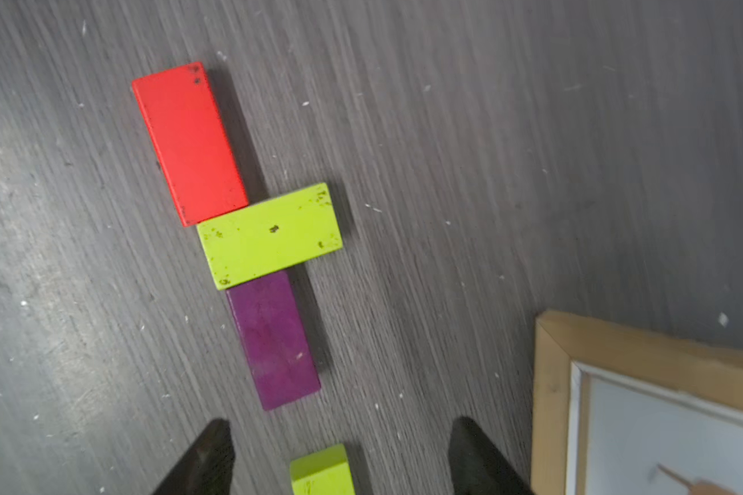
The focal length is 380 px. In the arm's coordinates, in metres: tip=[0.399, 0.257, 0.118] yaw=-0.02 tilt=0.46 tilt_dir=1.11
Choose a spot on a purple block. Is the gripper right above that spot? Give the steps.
Purple block: at (263, 301)
Where the gripper would land: (307, 315)
Offset right in the picture ≈ -0.022 m
Offset up in the picture ≈ 0.011 m
Picture right, in the arm's axes = (cos(yaw), sin(yaw)) = (cos(-0.02), sin(-0.02)) = (1.000, -0.020)
Picture up, in the arm's axes = (-sin(yaw), cos(yaw)) = (0.020, 1.000)
Move = offset right × picture right + offset up × picture up = -0.022 × (1.000, -0.020) + 0.011 × (0.020, 1.000) = (-0.022, 0.011) m
Goal = tip + move = (0.399, 0.257) + (-0.022, 0.011) = (0.377, 0.268) m
Distance to move = √((-0.022)² + 0.011²) = 0.025 m
Lined up (within 0.02 m)? 0.025 ≥ 0.02, so no
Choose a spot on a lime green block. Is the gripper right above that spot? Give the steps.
Lime green block: at (278, 232)
Where the gripper would land: (307, 315)
Offset right in the picture ≈ -0.016 m
Offset up in the picture ≈ 0.040 m
Picture right, in the arm's axes = (cos(yaw), sin(yaw)) = (cos(-0.02), sin(-0.02)) = (1.000, -0.020)
Picture up, in the arm's axes = (-sin(yaw), cos(yaw)) = (0.020, 1.000)
Move = offset right × picture right + offset up × picture up = -0.016 × (1.000, -0.020) + 0.040 × (0.020, 1.000) = (-0.015, 0.040) m
Goal = tip + move = (0.399, 0.257) + (-0.015, 0.040) = (0.384, 0.297) m
Distance to move = √((-0.015)² + 0.040²) = 0.043 m
Lined up (within 0.02 m)? 0.043 ≥ 0.02, so no
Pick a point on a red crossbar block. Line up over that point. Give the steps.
Red crossbar block: at (176, 99)
Where the gripper would land: (307, 315)
Offset right in the picture ≈ -0.058 m
Offset up in the picture ≈ 0.093 m
Picture right, in the arm's axes = (cos(yaw), sin(yaw)) = (cos(-0.02), sin(-0.02)) = (1.000, -0.020)
Picture up, in the arm's axes = (-sin(yaw), cos(yaw)) = (0.020, 1.000)
Move = offset right × picture right + offset up × picture up = -0.058 × (1.000, -0.020) + 0.093 × (0.020, 1.000) = (-0.056, 0.094) m
Goal = tip + move = (0.399, 0.257) + (-0.056, 0.094) = (0.343, 0.351) m
Distance to move = √((-0.056)² + 0.094²) = 0.109 m
Lined up before the move (within 0.02 m)? 0.109 ≥ 0.02, so no
